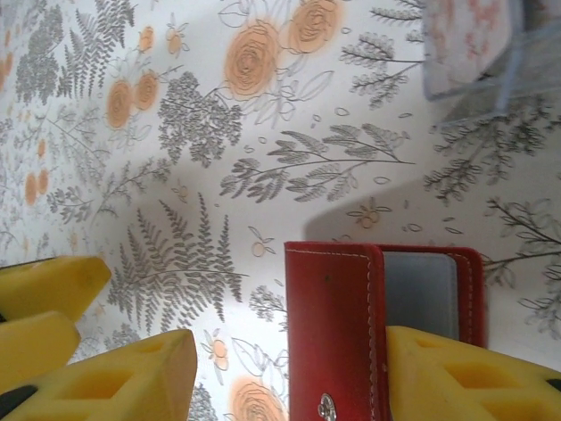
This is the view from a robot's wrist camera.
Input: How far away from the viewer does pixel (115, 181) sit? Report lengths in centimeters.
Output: Roughly 28.5 cm.
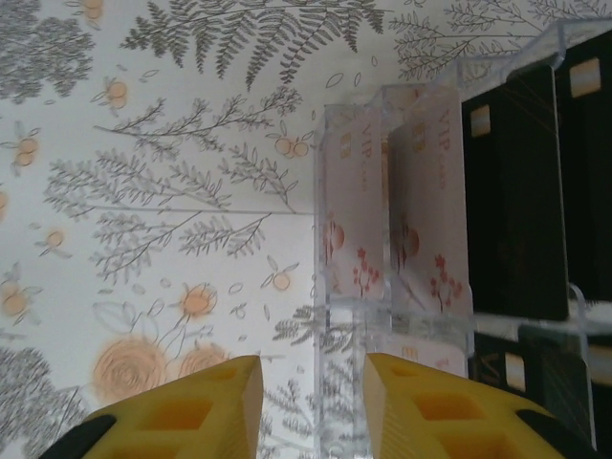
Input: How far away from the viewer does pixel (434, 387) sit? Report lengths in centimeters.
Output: Roughly 7.1 cm.
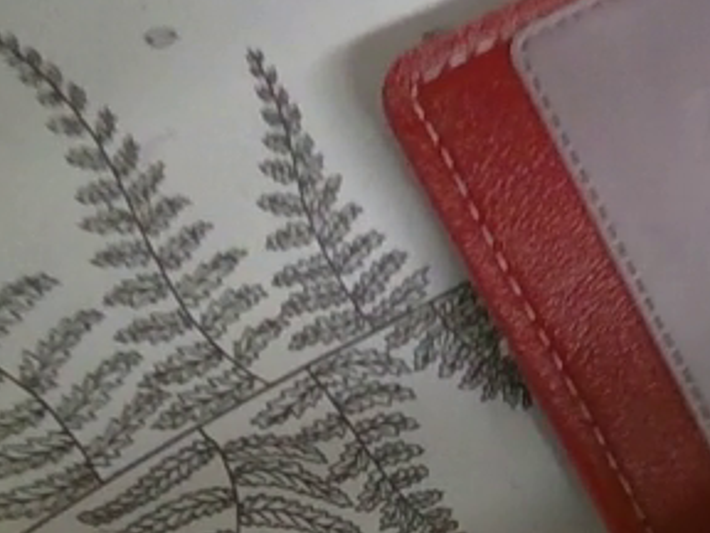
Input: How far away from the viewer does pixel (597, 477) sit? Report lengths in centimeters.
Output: Roughly 10.2 cm.
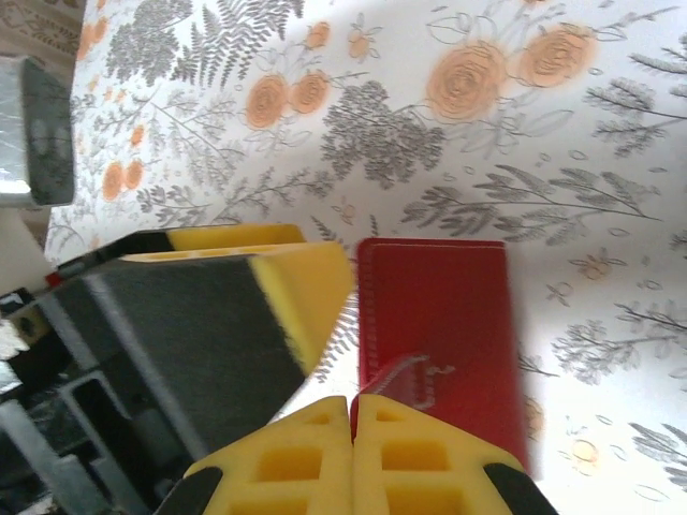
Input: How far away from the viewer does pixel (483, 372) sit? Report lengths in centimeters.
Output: Roughly 15.6 cm.
